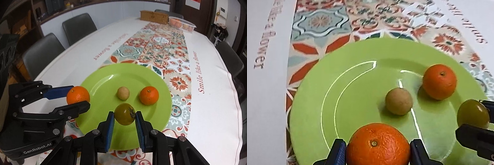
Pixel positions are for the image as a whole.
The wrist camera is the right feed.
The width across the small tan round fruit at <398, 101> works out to 3 centimeters.
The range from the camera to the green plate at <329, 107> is 20 centimeters.
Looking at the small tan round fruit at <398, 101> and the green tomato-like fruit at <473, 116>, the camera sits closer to the green tomato-like fruit.
